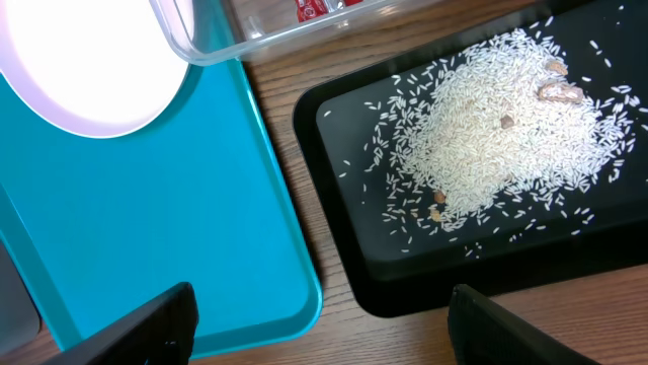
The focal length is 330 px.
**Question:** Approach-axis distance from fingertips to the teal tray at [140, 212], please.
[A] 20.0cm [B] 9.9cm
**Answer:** A

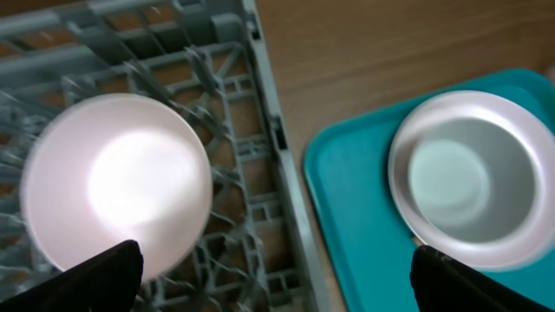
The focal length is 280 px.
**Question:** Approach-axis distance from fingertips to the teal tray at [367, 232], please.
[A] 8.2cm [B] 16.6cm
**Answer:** B

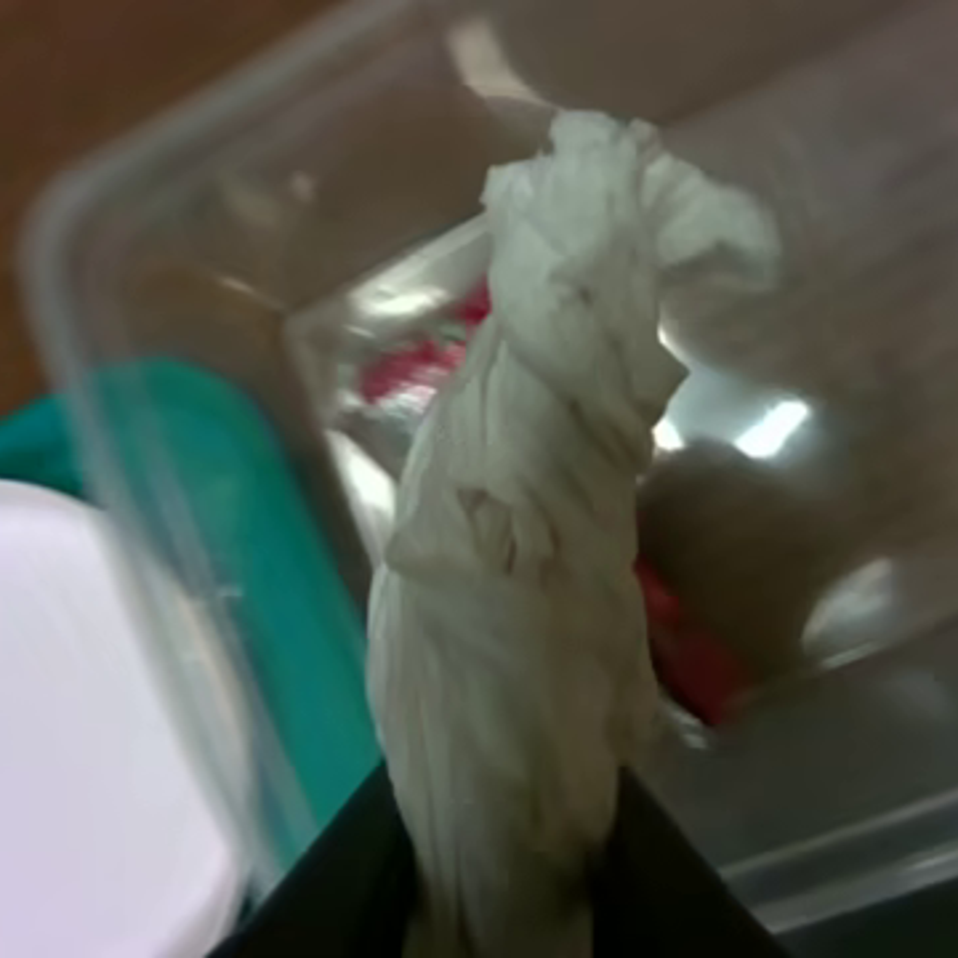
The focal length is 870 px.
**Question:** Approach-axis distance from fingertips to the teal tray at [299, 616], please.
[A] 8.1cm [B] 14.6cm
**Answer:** B

